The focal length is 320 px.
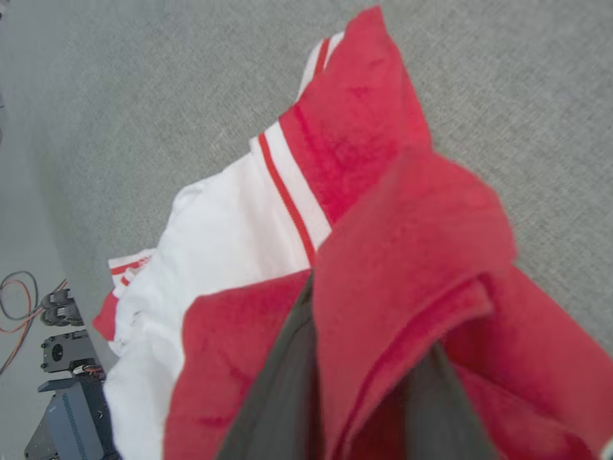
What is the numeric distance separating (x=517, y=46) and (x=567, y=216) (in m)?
0.068

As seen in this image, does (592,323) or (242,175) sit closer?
(592,323)

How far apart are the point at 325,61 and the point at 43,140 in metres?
0.266

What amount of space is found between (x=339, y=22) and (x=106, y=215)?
0.176 m

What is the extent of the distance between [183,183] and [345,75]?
0.109 meters

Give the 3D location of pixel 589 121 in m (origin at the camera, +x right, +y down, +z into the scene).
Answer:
(0.097, -0.037, 0.095)

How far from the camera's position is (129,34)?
21.9 centimetres

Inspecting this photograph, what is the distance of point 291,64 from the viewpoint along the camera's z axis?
152mm

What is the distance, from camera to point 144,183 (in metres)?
0.191

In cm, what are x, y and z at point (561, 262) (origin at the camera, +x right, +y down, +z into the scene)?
(8.3, 1.1, 9.2)

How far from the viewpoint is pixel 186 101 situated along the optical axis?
182mm

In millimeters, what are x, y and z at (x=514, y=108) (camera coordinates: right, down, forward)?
(76, -45, 106)

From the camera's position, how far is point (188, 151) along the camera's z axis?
0.575 feet

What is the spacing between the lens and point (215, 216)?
5.00 inches

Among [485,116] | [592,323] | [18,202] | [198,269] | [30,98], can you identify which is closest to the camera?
[592,323]

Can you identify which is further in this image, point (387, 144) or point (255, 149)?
point (255, 149)

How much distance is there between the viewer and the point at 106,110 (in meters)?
0.221

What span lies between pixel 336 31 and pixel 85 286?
0.214 metres

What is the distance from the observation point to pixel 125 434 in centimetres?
12.9

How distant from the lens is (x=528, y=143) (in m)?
0.102

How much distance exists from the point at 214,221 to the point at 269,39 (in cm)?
10.1

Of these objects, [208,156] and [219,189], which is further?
[208,156]

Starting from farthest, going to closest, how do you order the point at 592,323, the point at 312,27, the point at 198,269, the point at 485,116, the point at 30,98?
the point at 30,98 > the point at 312,27 > the point at 198,269 > the point at 485,116 > the point at 592,323
